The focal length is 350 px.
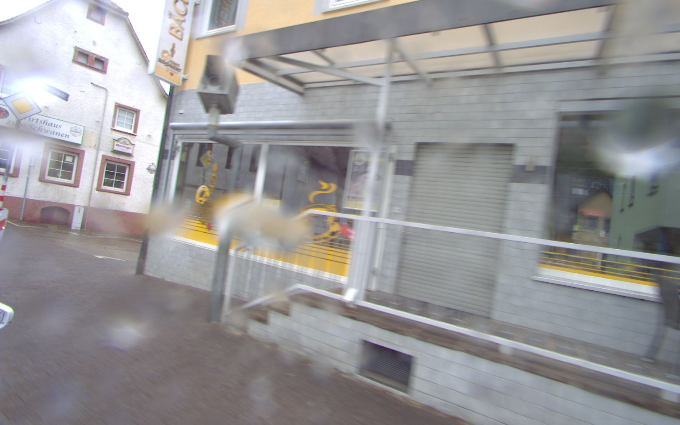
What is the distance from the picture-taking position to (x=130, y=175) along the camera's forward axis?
17006mm

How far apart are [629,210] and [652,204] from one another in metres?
0.40

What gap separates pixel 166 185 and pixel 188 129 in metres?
1.21

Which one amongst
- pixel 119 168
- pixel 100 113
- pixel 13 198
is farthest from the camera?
pixel 119 168

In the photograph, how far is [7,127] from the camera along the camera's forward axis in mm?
13760

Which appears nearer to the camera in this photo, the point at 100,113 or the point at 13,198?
the point at 13,198

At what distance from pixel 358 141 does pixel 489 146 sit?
1.83 m

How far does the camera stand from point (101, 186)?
16.2 meters

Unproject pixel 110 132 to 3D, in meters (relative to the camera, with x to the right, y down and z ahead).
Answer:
(-10.76, -4.00, 16.29)

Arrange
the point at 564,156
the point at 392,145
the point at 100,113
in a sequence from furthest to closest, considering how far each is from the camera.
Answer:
the point at 100,113, the point at 564,156, the point at 392,145

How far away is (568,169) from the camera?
6.48 metres

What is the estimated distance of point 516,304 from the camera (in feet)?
13.1

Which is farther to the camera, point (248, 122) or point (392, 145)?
point (248, 122)

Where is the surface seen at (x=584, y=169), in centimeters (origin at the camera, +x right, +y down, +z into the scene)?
(435, -90, 625)

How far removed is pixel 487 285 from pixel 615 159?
3438 millimetres

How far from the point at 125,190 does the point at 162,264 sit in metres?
12.2

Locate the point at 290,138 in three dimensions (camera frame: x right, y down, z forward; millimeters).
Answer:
(-855, -1354, 5865)

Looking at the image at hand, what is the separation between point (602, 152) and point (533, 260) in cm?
316

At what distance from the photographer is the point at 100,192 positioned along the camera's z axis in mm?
16216

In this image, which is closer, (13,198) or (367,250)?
(367,250)

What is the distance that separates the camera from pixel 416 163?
192 inches

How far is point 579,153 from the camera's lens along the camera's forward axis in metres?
5.92

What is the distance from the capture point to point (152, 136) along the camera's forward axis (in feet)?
57.4
